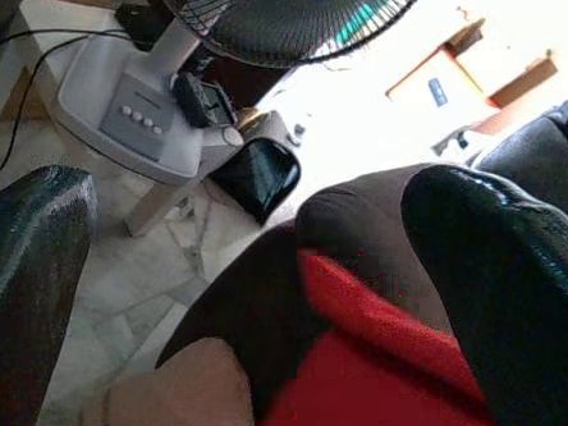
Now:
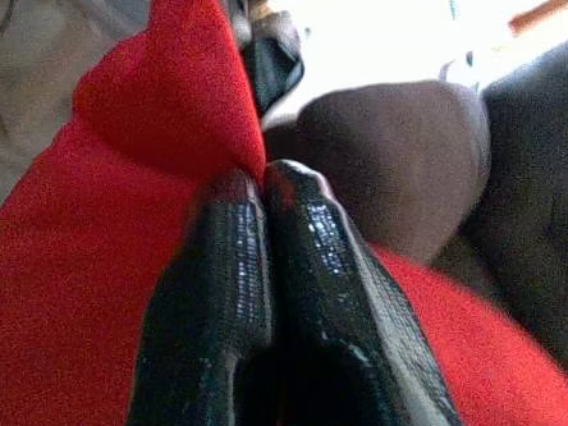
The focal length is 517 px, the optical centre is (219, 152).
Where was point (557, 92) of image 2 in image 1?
[547, 166]
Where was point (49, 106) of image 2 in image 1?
hidden
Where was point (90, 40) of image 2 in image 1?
[88, 166]
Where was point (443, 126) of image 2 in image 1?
hidden
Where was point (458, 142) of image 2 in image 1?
hidden
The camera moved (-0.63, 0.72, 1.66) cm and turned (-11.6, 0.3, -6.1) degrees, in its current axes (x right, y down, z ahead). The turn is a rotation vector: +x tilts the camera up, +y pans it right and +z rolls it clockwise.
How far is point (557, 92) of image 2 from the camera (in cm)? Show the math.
Match in image 1: (547, 166)
Lens distortion: small
Corrected for the turn = (547, 166) rotated by (11.6, -0.3, 6.1) degrees = (548, 96)
Parallax in x = 548 - 557 = -9 px, too small to triangulate
Depth ≈ 94.9 cm
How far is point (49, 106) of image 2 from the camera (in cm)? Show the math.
Match in image 1: hidden, so can't triangulate
Depth ≈ 87.8 cm
